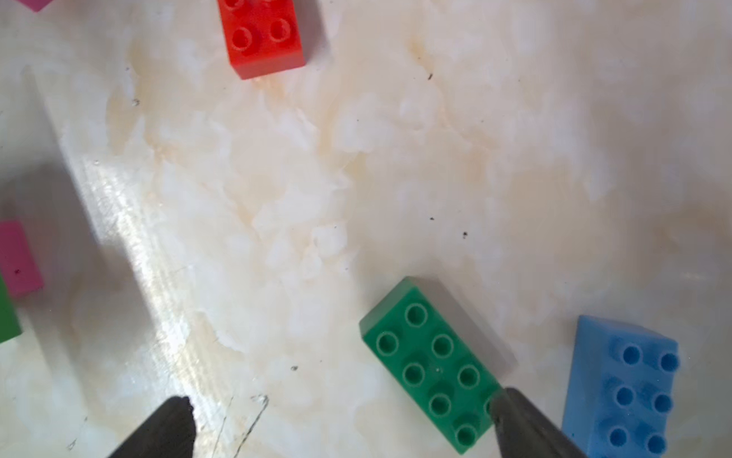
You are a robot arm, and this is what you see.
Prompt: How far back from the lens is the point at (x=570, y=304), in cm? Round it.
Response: It's roughly 19 centimetres from the lens.

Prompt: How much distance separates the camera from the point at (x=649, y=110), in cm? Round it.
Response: Maybe 19 centimetres.

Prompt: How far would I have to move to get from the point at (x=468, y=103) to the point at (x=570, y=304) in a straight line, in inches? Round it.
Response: 4 inches or so.

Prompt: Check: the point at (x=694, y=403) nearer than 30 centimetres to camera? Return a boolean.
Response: True

